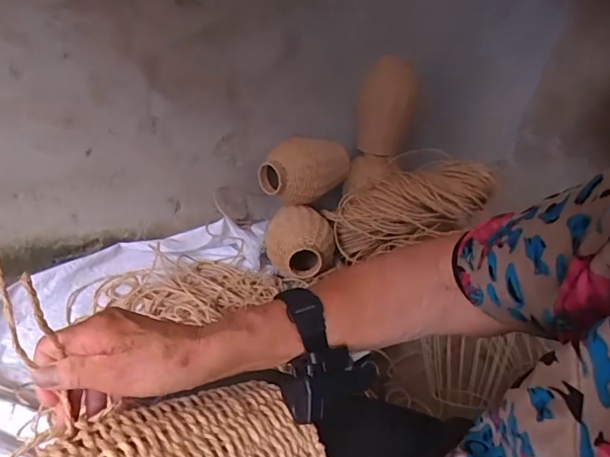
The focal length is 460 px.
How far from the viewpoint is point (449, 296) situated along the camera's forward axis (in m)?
0.380

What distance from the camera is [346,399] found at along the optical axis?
18.20 inches

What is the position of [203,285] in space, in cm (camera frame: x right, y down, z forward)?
(-26.6, 14.8, 118.8)

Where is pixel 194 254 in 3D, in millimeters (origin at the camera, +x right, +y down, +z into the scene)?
(-321, 76, 1324)

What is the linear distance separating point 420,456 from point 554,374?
0.227 meters

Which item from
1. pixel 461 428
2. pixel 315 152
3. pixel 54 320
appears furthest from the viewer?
pixel 315 152

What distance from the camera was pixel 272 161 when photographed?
1.261 meters

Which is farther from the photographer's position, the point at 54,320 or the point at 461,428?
the point at 54,320

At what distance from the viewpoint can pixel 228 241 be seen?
4.404 ft

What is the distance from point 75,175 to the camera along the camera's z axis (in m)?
1.114

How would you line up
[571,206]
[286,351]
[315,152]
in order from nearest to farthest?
1. [571,206]
2. [286,351]
3. [315,152]

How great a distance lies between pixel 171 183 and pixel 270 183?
0.274 m

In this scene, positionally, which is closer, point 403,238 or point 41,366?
point 41,366

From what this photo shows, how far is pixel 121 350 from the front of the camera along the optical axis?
303mm

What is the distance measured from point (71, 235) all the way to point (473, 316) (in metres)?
1.126

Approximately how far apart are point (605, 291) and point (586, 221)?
0.041 m

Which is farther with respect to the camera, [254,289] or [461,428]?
[254,289]

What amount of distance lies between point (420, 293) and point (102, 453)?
0.256m

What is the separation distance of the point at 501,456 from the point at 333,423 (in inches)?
7.57

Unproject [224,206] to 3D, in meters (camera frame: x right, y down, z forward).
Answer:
(-0.247, -0.069, 1.398)

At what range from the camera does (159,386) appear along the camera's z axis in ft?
1.000

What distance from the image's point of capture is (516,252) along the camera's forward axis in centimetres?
31.2

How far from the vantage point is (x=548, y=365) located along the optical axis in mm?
267
